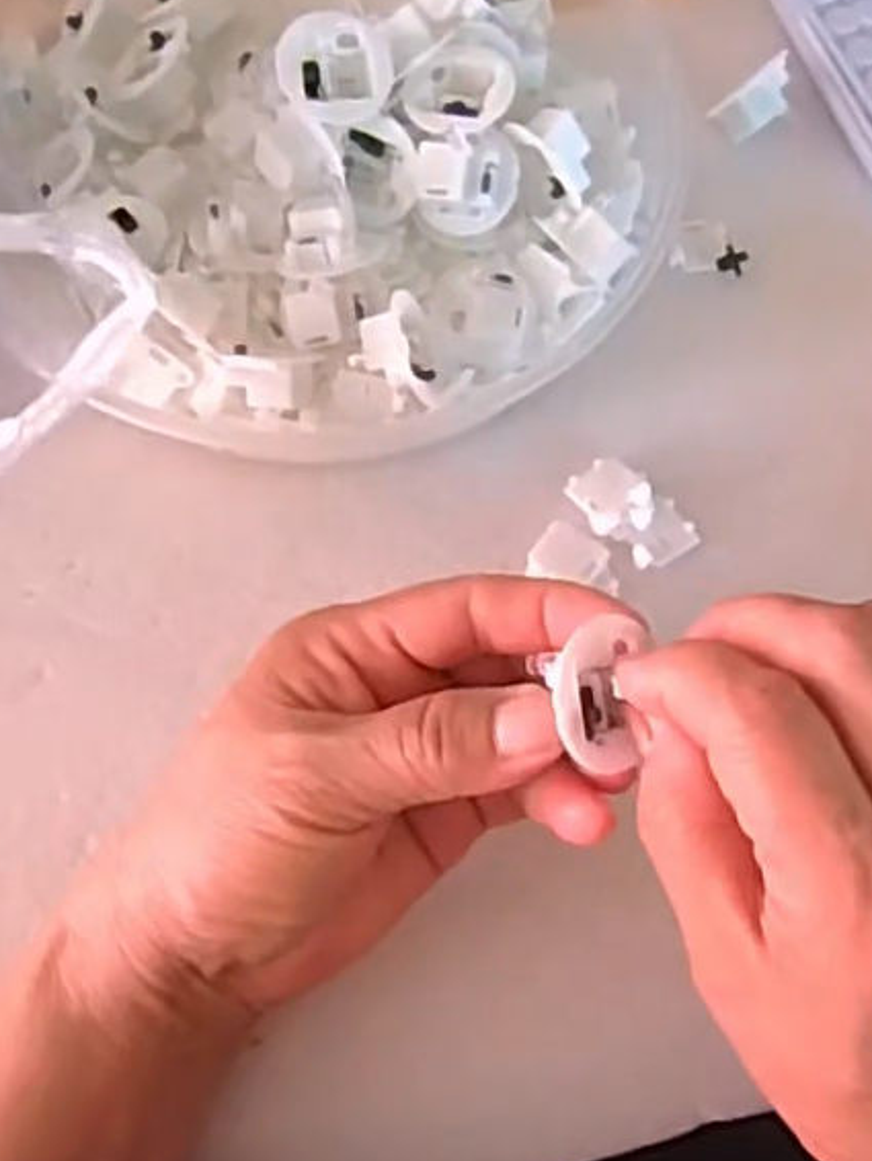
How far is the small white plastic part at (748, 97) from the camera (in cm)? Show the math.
Opposite edges: (709, 122), (788, 55)
True span ≈ 3.5 cm
Span in pixels = sqrt((788 - 709)^2 + (122 - 55)^2) = 104 px
Focal length ≈ 1210 px
Distance from the camera = focal length * true span / span in pixels = 1210 * 3.5 / 104 = 40.7 cm
